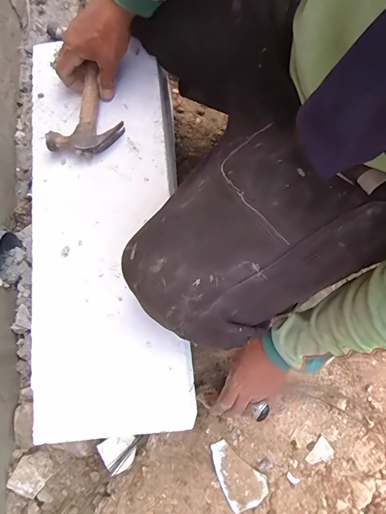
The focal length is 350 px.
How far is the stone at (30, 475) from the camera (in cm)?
58.2
